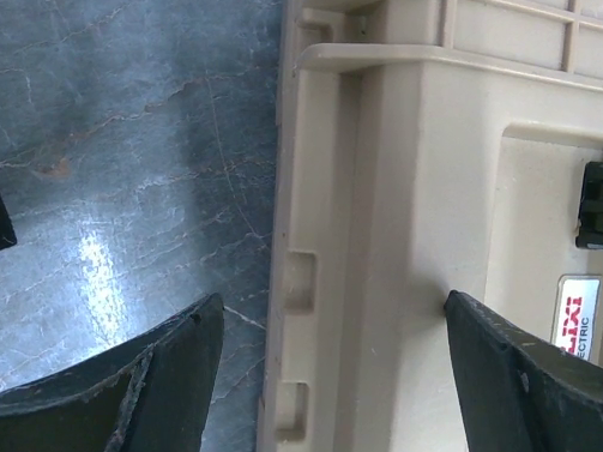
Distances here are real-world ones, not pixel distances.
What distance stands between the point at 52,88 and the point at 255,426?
0.910 feet

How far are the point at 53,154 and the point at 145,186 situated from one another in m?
0.058

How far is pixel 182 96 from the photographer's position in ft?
1.082

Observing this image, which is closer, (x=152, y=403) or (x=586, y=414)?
(x=586, y=414)

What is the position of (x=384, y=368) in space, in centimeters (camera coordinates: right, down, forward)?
(2.7, 4.6, 14.7)

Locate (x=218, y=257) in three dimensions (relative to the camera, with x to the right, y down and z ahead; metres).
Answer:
(-0.059, 0.023, 0.346)

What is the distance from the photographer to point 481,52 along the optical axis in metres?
0.142

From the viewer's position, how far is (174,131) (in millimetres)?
331

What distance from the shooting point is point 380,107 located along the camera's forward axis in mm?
143

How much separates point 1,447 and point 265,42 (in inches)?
12.80

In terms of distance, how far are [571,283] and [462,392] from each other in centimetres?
9.3

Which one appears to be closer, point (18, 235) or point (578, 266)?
point (578, 266)

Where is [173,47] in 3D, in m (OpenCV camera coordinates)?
(-0.085, -0.119, 0.325)

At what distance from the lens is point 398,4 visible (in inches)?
5.52

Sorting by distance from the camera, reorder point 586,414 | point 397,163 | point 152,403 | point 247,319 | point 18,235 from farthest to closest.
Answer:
1. point 247,319
2. point 18,235
3. point 397,163
4. point 152,403
5. point 586,414

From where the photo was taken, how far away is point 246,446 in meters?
0.365

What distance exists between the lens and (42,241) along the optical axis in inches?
12.48

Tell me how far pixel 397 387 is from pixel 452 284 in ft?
0.123

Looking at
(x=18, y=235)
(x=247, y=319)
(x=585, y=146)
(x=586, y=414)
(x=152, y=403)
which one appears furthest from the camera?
(x=247, y=319)

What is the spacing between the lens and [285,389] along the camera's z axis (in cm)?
16.1

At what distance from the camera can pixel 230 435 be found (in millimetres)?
361

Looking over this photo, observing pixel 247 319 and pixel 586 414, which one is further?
pixel 247 319

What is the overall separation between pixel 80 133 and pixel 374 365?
0.258 metres
